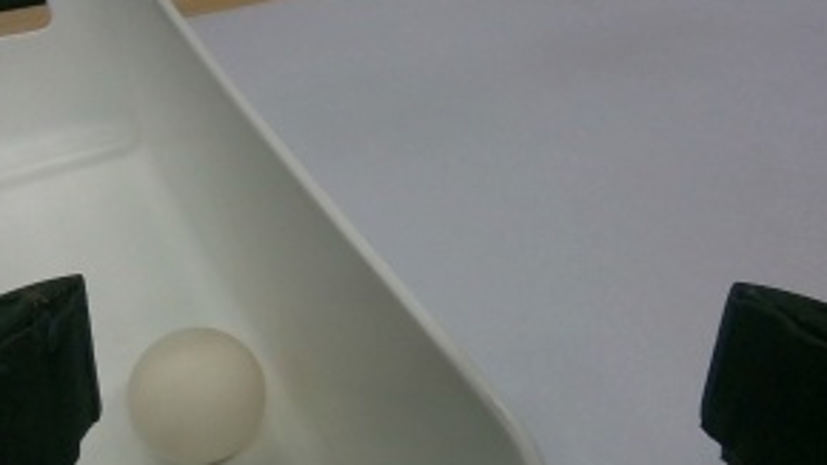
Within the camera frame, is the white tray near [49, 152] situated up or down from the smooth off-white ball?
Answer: up
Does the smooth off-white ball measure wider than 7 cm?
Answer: no
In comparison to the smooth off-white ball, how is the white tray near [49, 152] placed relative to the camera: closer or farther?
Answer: farther
